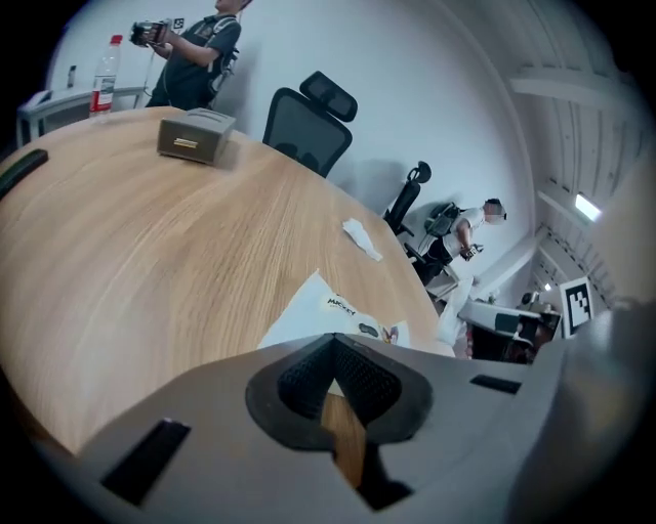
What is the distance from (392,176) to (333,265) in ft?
4.784

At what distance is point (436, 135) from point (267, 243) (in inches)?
68.29

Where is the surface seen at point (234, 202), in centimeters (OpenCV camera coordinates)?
(-14.7, -8.9, 20.8)

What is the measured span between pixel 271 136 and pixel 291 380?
94.3 cm

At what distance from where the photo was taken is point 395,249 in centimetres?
53.4

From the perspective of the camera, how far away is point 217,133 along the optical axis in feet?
0.622

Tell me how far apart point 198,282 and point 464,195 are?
7.579 ft

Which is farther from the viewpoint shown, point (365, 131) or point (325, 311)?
point (365, 131)

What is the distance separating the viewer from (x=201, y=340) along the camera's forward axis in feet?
0.297

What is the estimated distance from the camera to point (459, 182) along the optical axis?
1315 millimetres

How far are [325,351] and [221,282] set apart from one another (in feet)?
0.372

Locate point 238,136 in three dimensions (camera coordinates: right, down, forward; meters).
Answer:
(-0.324, -0.438, 0.413)

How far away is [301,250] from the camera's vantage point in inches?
9.09

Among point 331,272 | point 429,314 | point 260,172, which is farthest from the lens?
point 429,314

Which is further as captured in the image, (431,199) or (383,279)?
(431,199)

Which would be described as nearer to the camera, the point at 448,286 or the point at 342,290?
the point at 342,290

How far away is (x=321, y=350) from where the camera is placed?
0.090 m

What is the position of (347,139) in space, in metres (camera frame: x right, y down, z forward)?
(0.114, -0.760, 0.828)

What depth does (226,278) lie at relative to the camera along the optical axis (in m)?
0.135

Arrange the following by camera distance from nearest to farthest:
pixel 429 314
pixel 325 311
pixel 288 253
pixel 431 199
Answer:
pixel 325 311, pixel 288 253, pixel 429 314, pixel 431 199

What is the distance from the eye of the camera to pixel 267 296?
152 millimetres

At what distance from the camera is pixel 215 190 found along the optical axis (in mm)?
198
